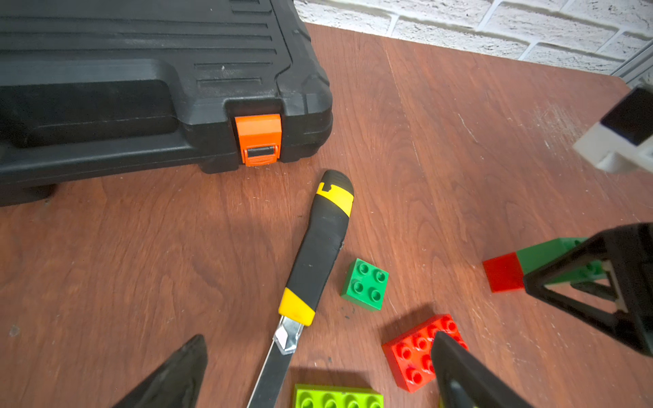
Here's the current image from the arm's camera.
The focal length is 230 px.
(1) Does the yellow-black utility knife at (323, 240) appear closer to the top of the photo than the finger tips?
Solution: Yes.
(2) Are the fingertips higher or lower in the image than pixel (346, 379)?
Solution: Higher.
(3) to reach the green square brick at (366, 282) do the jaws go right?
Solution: Yes
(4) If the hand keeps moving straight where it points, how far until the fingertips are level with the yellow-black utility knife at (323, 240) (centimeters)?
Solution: Roughly 11.1 cm.
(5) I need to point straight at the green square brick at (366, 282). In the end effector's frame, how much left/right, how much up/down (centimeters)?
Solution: Right by 3.8 cm / down by 5.3 cm.
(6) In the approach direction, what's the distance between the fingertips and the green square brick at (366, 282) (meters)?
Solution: 0.087 m.
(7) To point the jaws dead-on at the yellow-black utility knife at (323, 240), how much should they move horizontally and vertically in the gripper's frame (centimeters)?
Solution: Right by 0.1 cm / down by 2.8 cm.
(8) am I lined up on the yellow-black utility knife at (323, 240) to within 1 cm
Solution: No
